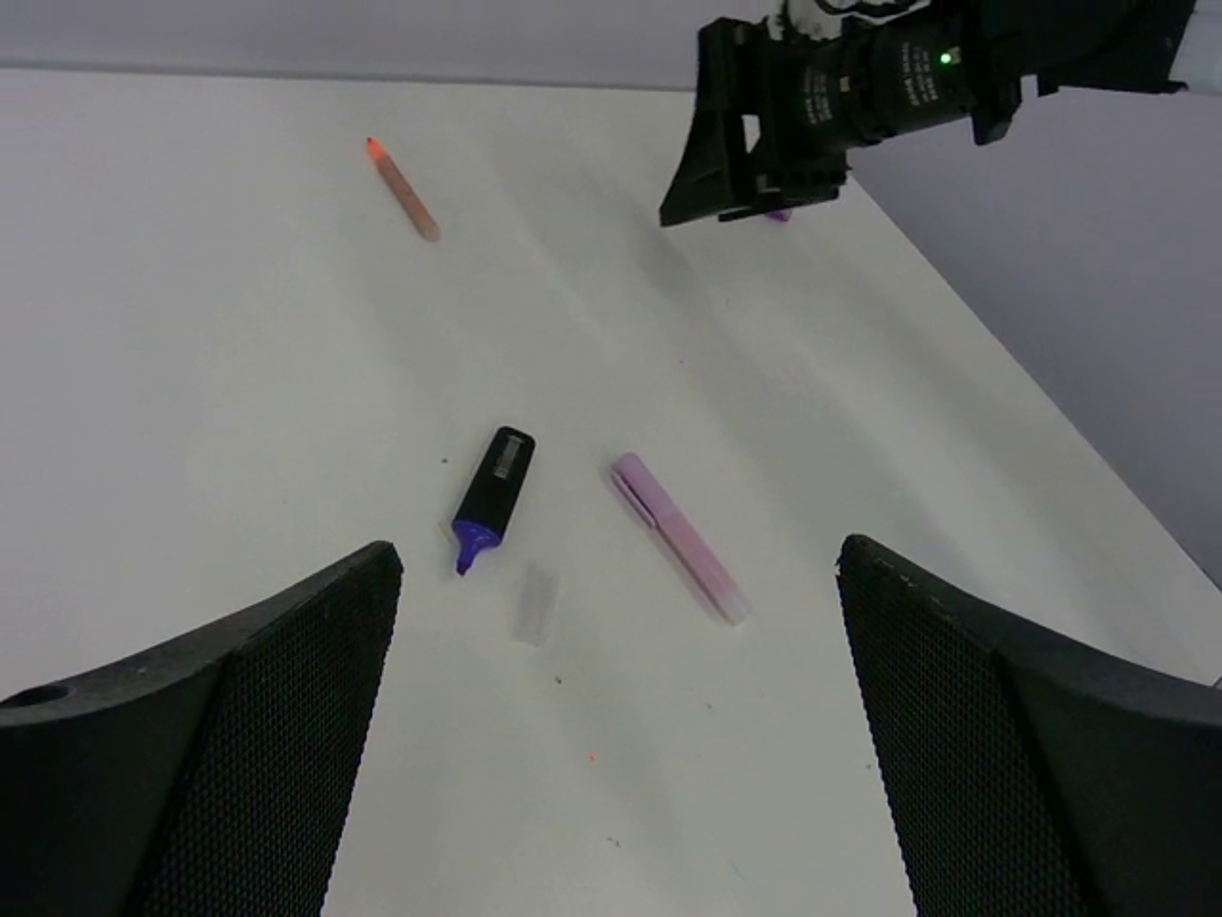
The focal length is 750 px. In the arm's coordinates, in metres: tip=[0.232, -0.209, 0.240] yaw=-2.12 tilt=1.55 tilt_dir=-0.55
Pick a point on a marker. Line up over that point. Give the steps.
Marker: at (482, 520)
Going straight down, the gripper lands at: (431, 819)
Offset right in the image: about 0.001 m
Offset up in the image: about 0.139 m
Image right, in the arm's axes = (cos(yaw), sin(yaw)) = (cos(-2.12), sin(-2.12)) = (-0.522, -0.853)
Image up, in the arm's axes = (-sin(yaw), cos(yaw)) = (0.853, -0.522)
Move = offset right * image right + offset up * image up = 0.001 * (-0.522, -0.853) + 0.139 * (0.853, -0.522) = (0.118, -0.073) m
Goal = tip + move = (0.232, -0.209) + (0.118, -0.073) = (0.350, -0.282) m
Distance to move = sqrt(0.118^2 + (-0.073)^2) = 0.139 m
Lined up before the move (within 0.02 m)? 0.139 >= 0.02, so no
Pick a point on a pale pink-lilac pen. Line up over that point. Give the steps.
Pale pink-lilac pen: at (634, 482)
Going straight down, the gripper lands at: (431, 819)
Offset right in the image: about 0.087 m
Offset up in the image: about 0.188 m
Image right, in the arm's axes = (cos(yaw), sin(yaw)) = (cos(-2.12), sin(-2.12)) = (-0.522, -0.853)
Image up, in the arm's axes = (-sin(yaw), cos(yaw)) = (0.853, -0.522)
Move = offset right * image right + offset up * image up = 0.087 * (-0.522, -0.853) + 0.188 * (0.853, -0.522) = (0.115, -0.172) m
Goal = tip + move = (0.232, -0.209) + (0.115, -0.172) = (0.347, -0.381) m
Distance to move = sqrt(0.115^2 + (-0.172)^2) = 0.207 m
Lined up before the move (within 0.02 m)? 0.207 >= 0.02, so no
